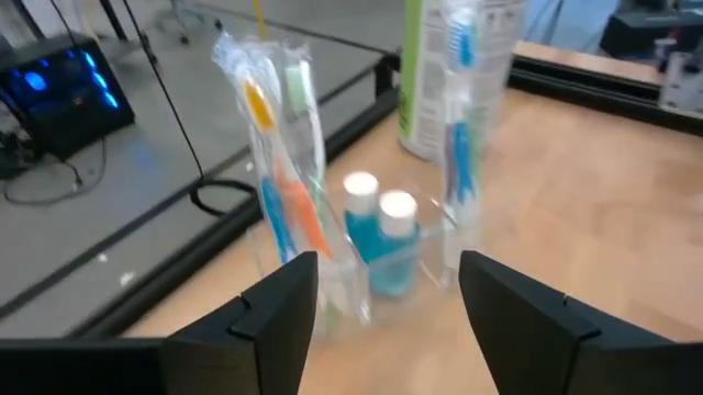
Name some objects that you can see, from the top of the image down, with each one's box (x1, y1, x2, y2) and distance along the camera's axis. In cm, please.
1. wrapped toothbrush: [440, 0, 526, 268], 29.5 cm
2. wrapped toothbrush: [213, 33, 368, 329], 19.8 cm
3. blue mouthwash bottle: [343, 172, 379, 264], 23.5 cm
4. clear plastic organizer: [246, 179, 462, 339], 24.0 cm
5. blue mouthwash bottle: [369, 191, 420, 297], 24.6 cm

